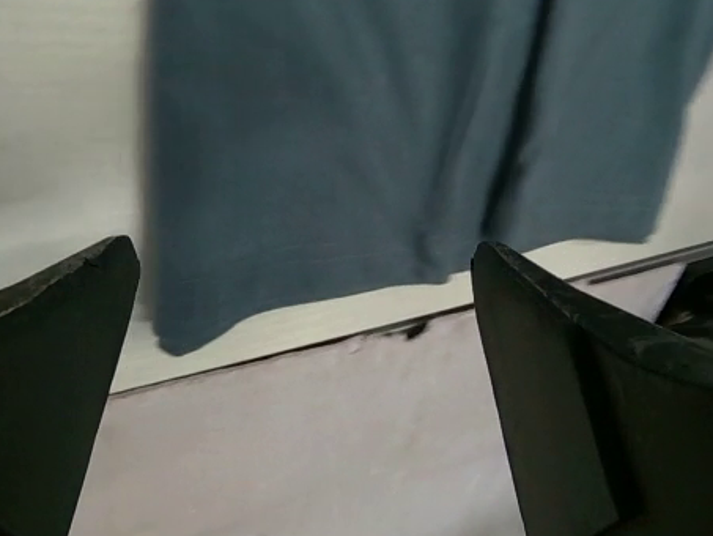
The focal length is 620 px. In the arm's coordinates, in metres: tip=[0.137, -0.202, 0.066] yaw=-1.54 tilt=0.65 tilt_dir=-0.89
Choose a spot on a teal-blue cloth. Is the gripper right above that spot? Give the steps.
Teal-blue cloth: pixel (438, 16)
Where the gripper would land: (221, 170)
Error right in the picture ~ 0.078 m
Error up in the picture ~ 0.037 m
Picture right, in the arm's axes = (cos(yaw), sin(yaw)) = (cos(-1.54), sin(-1.54)) = (0.031, -1.000)
Picture up, in the arm's axes = (-sin(yaw), cos(yaw)) = (1.000, 0.031)
Move = error right * picture right + error up * picture up = 0.078 * (0.031, -1.000) + 0.037 * (1.000, 0.031) = (0.039, -0.077) m
New position = tip + move = (0.137, -0.202) + (0.039, -0.077) = (0.176, -0.279) m
Length of the move = sqrt(0.039**2 + (-0.077)**2) = 0.086 m
Lined up (within 0.02 m)? 0.086 >= 0.02, so no
